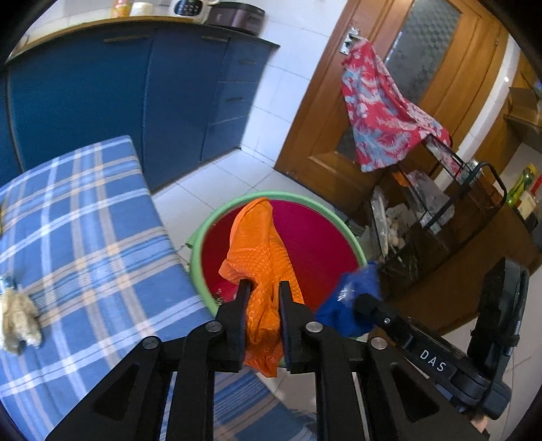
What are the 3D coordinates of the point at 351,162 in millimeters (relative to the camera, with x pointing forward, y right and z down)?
(1076, 484, -395)

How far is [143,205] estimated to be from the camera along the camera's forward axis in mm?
211

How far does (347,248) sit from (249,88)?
3.637 feet

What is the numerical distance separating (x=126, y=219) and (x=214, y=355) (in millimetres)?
190

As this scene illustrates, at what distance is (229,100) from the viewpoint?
3.080 ft

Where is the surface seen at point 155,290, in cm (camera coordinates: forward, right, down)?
(16.0, -9.7, 5.1)

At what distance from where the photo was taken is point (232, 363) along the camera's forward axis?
0.065m

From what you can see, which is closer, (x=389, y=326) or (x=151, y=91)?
(x=389, y=326)

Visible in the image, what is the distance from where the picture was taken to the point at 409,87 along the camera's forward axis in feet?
2.205

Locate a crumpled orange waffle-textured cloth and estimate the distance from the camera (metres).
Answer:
(261,253), 0.125 metres

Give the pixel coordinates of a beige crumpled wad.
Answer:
(19, 318)

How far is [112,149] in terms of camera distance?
9.99 inches

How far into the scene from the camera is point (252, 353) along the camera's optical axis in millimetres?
94

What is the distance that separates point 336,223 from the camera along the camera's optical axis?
322 millimetres

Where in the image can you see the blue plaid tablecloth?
(85,221)

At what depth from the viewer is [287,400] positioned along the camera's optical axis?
547 mm

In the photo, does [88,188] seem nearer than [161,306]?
No

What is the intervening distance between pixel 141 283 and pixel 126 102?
650 mm

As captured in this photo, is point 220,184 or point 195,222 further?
point 220,184

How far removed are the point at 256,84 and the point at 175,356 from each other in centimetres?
132.9
